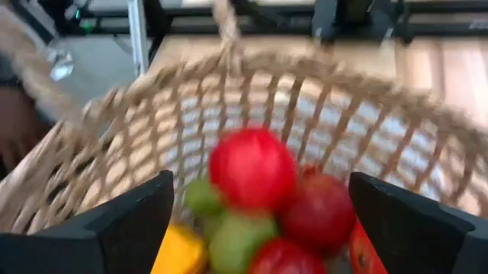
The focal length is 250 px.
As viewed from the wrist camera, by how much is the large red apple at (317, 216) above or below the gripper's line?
81 millimeters down
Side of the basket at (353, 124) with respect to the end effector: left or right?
right
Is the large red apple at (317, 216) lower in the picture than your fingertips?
yes
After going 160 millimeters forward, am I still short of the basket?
no
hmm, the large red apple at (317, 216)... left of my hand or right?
right
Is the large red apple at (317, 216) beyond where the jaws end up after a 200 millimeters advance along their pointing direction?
no
